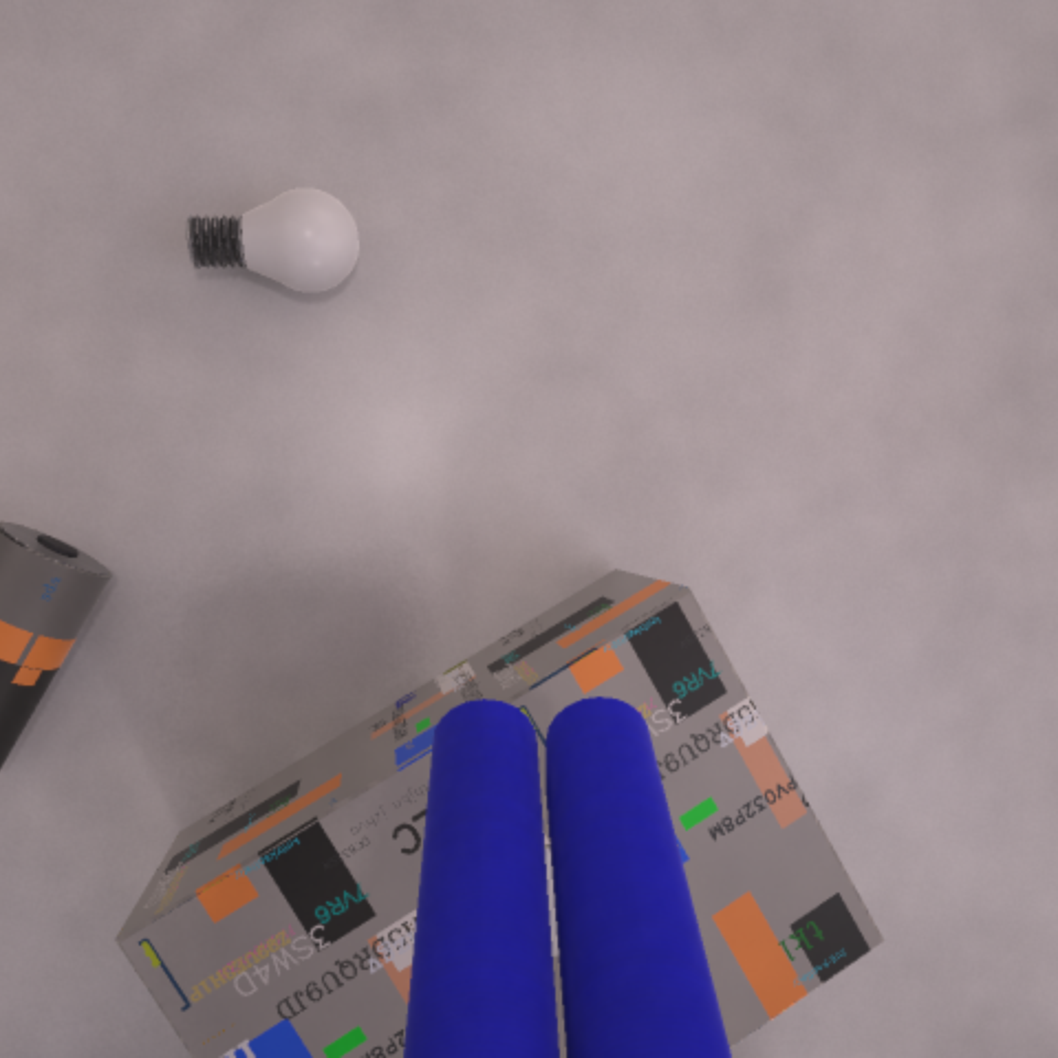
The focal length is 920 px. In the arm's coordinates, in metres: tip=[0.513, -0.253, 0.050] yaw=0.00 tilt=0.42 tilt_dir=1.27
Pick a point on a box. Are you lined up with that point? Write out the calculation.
Box: pixel (342, 827)
Going straight down, the gripper lands at: (456, 633)
Offset right in the image ≈ -0.027 m
Offset up in the image ≈ -0.027 m
Image right, in the arm's axes = (cos(yaw), sin(yaw)) = (cos(0.00), sin(0.00)) = (1.000, 0.000)
Image up, in the arm's axes = (-sin(yaw), cos(yaw)) = (0.000, 1.000)
Move = offset right × image right + offset up × image up = -0.027 × (1.000, 0.000) + (-0.027) × (0.000, 1.000) = (-0.027, -0.027) m
New position = tip + move = (0.513, -0.253) + (-0.027, -0.027) = (0.486, -0.280) m
Length of the move = √((-0.027)² + (-0.027)²) = 0.038 m
Lined up (within 0.02 m)? 0.038 ≥ 0.02, so no
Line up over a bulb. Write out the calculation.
Bulb: pixel (281, 241)
Going straight down, the gripper lands at: (456, 633)
Offset right in the image ≈ -0.039 m
Offset up in the image ≈ 0.091 m
Image right, in the arm's axes = (cos(yaw), sin(yaw)) = (cos(0.00), sin(0.00)) = (1.000, 0.000)
Image up, in the arm's axes = (-sin(yaw), cos(yaw)) = (0.000, 1.000)
Move = offset right × image right + offset up × image up = -0.039 × (1.000, 0.000) + 0.091 × (0.000, 1.000) = (-0.039, 0.091) m
New position = tip + move = (0.513, -0.253) + (-0.039, 0.091) = (0.474, -0.162) m
Length of the move = √((-0.039)² + 0.091²) = 0.099 m
Lined up before the move (within 0.02 m)? 0.099 ≥ 0.02, so no
